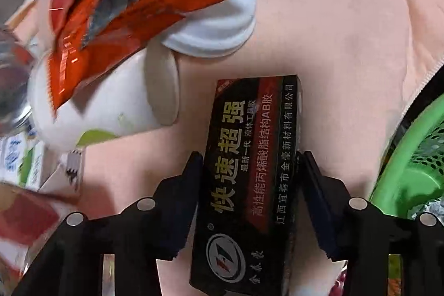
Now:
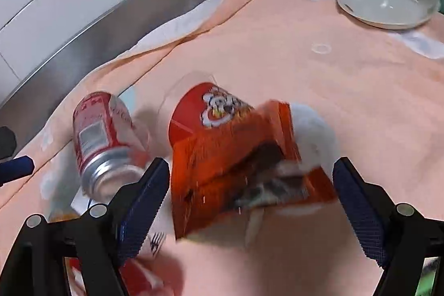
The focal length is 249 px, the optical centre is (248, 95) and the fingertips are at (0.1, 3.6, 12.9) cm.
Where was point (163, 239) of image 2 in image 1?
[81, 162]
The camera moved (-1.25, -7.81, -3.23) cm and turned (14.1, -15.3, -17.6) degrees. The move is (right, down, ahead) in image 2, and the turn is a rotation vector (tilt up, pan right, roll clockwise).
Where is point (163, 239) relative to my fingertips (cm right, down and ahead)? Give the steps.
In image 1: (81, 162)
Lens distortion: too large to triangulate
Estimated depth ≈ 20.2 cm
Right of the camera ≈ -8.4 cm
Down from the camera ≈ 14.1 cm
From the fingertips = (right, down, depth) − fingertips = (-8.4, 14.1, 20.2) − (0.1, 3.6, 12.9) = (-8.5, 10.5, 7.3) cm
Between the fingers? no
